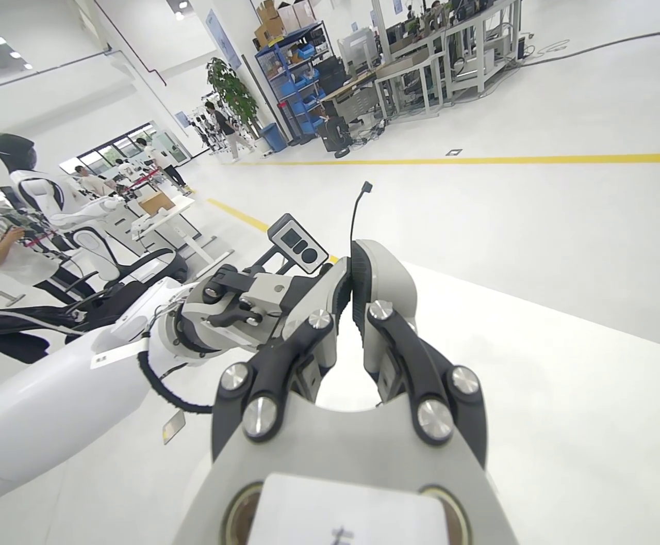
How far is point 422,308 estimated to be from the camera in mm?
467

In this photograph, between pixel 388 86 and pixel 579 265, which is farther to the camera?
pixel 388 86

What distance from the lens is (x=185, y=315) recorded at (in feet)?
0.576

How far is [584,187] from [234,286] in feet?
6.655

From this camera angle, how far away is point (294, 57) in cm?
421.8

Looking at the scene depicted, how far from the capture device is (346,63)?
3469 millimetres

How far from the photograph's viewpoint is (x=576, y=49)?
112.59 inches

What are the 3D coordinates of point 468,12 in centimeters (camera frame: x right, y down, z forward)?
(142.5, -291.5, 275.8)

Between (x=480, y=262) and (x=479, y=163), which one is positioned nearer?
(x=480, y=262)

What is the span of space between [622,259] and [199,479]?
1686 millimetres

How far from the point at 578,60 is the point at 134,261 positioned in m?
5.466

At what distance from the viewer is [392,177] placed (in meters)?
2.464

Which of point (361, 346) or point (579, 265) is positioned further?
point (579, 265)

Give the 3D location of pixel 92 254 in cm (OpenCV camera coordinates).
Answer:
(-231.5, -0.6, 206.1)

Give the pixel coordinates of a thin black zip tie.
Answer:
(367, 187)

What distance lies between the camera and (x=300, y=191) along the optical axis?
3221 mm

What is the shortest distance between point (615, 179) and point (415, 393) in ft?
6.863

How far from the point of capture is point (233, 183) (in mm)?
4807
